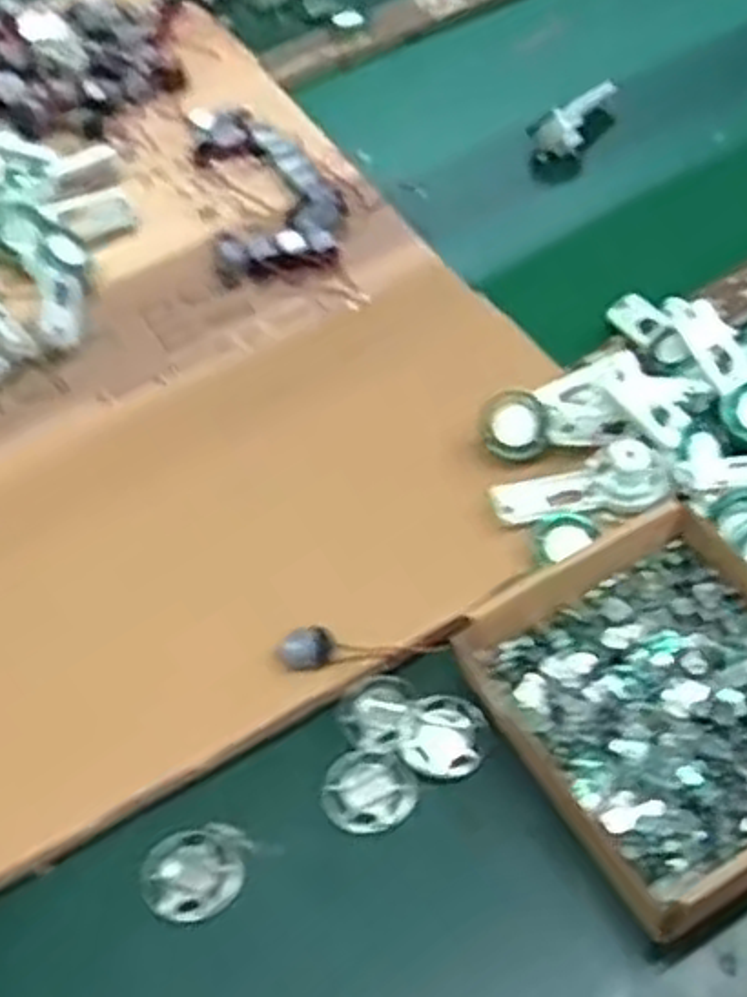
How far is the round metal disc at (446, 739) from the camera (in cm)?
53.1
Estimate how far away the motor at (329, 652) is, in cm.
54.3
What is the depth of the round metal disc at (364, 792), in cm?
51.8
